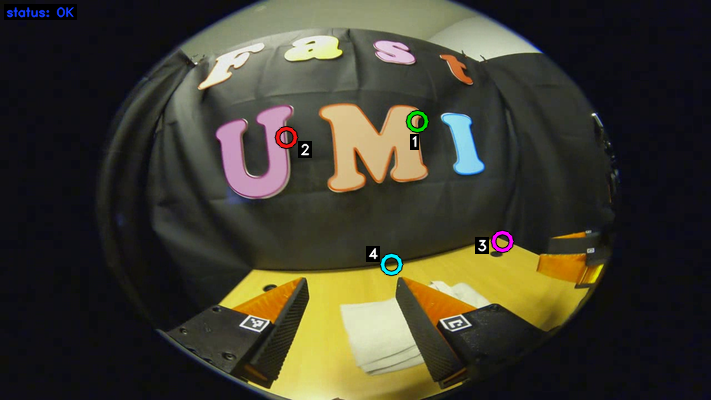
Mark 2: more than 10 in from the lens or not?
Yes

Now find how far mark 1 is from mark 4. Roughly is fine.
23 in

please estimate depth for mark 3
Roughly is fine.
24 in

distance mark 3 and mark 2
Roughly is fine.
40 in

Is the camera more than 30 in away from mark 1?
No

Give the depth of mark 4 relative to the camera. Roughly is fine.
25 in

